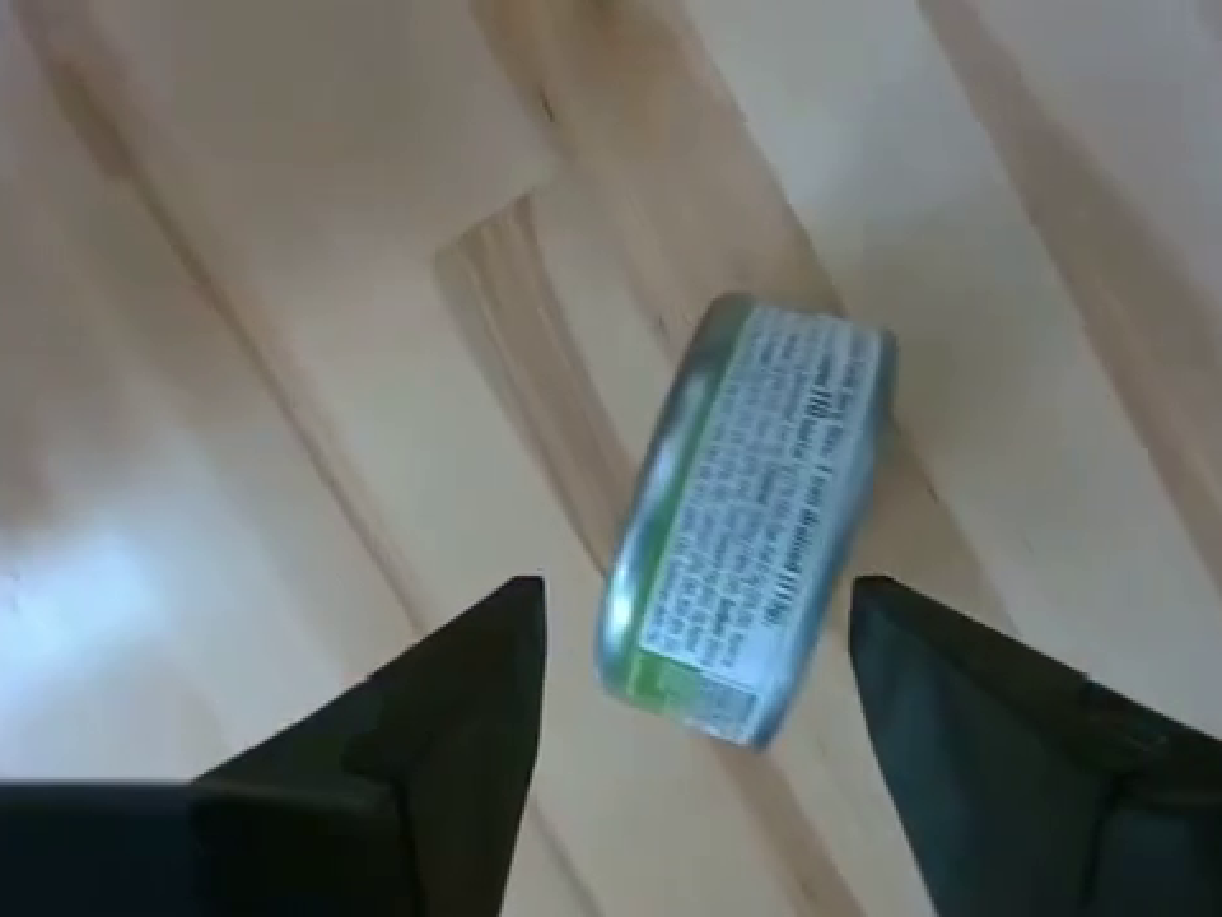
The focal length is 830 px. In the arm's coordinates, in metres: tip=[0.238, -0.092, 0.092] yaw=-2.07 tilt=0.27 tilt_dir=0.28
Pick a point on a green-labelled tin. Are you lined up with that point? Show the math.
Green-labelled tin: pixel (757, 472)
Where the gripper would land: (743, 481)
Offset right in the image: about 0.007 m
Offset up in the image: about 0.018 m
Image right, in the arm's axes = (cos(yaw), sin(yaw)) = (cos(-2.07), sin(-2.07)) = (-0.479, -0.878)
Image up, in the arm's axes = (-sin(yaw), cos(yaw)) = (0.878, -0.479)
Move = offset right * image right + offset up * image up = 0.007 * (-0.479, -0.878) + 0.018 * (0.878, -0.479) = (0.012, -0.015) m
Goal = tip + move = (0.238, -0.092) + (0.012, -0.015) = (0.250, -0.107) m
Distance to move = sqrt(0.012^2 + (-0.015)^2) = 0.019 m
Lined up (within 0.02 m)? 0.019 < 0.02, so yes
